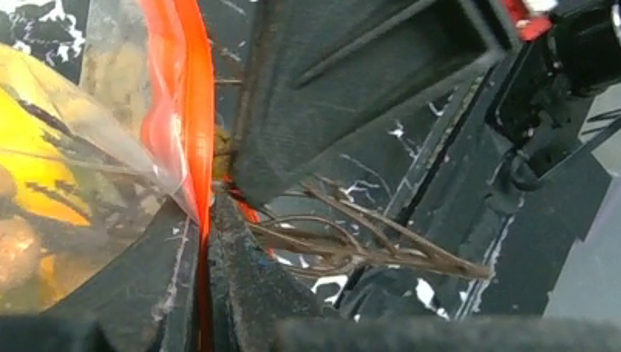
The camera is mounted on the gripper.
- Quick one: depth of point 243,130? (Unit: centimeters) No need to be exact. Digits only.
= 19
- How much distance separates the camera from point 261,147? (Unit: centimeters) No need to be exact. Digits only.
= 19
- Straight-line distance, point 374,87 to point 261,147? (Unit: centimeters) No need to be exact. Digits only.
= 4
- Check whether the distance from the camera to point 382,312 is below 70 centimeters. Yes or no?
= Yes.
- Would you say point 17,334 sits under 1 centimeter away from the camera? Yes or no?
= No.
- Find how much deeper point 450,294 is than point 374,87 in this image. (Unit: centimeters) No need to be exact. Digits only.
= 25
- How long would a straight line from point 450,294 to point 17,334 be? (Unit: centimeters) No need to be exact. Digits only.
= 42
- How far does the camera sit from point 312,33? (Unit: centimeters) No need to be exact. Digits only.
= 18
